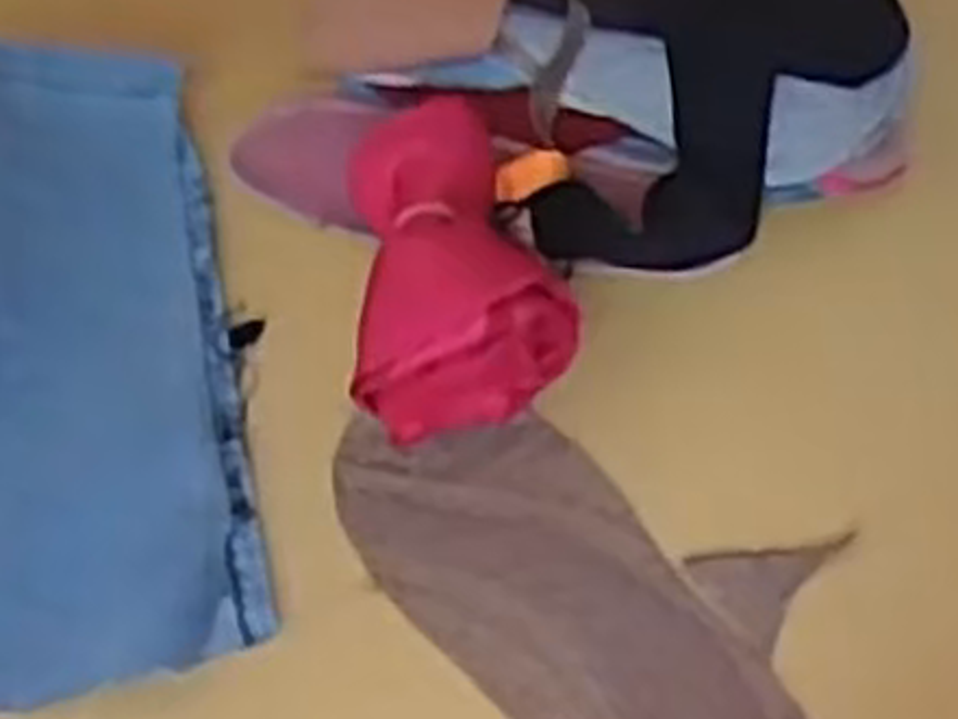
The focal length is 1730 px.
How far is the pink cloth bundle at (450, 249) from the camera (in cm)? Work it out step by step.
Endpoints: (457, 99), (457, 431)
Real size ≈ 11.9 cm
Size in the image = 431 - 99 = 332 px
Distance from the camera = focal length × real size / size in the image = 1730 × 11.9 / 332 = 62.0 cm
